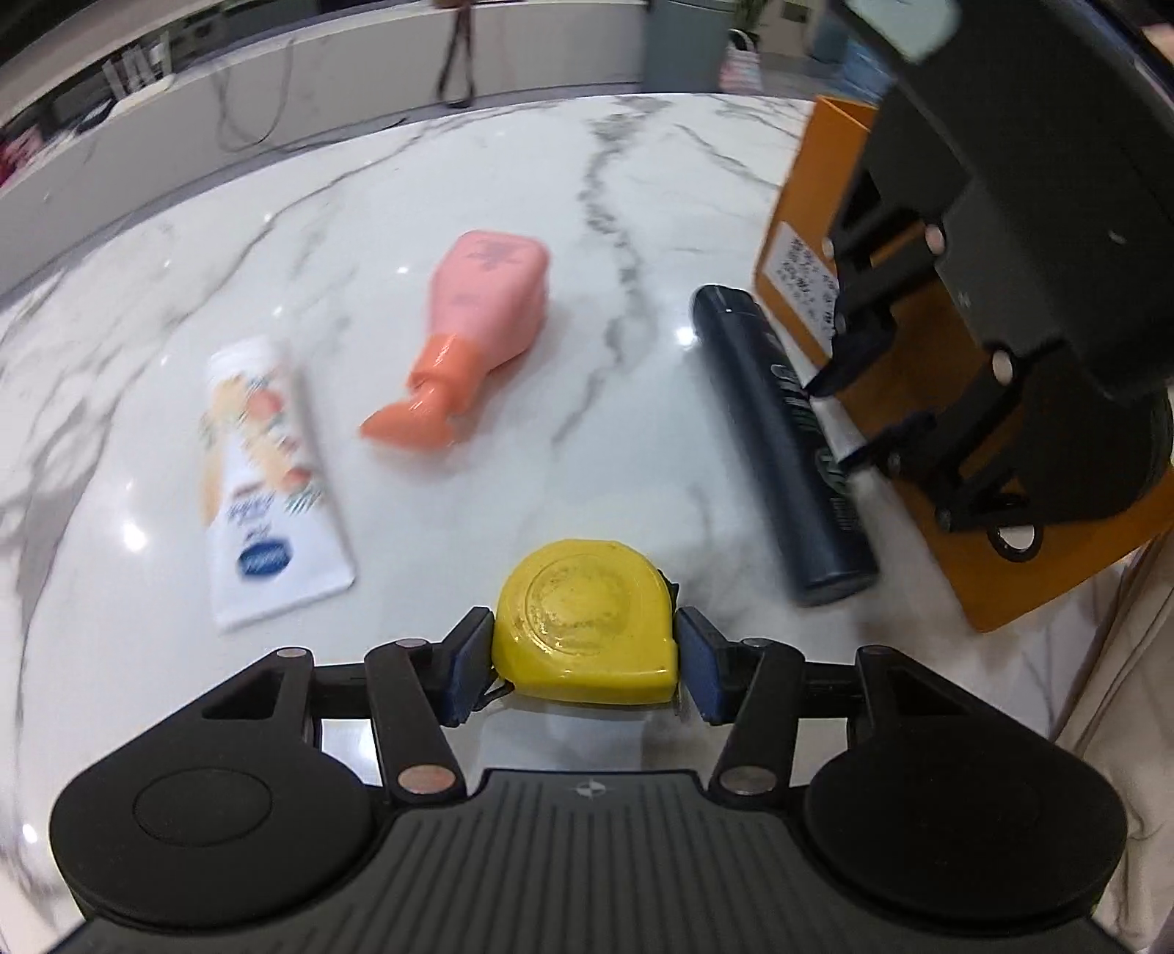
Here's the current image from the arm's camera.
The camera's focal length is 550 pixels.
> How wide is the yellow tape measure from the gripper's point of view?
0.046 meters
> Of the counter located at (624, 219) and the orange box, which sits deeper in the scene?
the counter
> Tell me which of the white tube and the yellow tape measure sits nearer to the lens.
the yellow tape measure
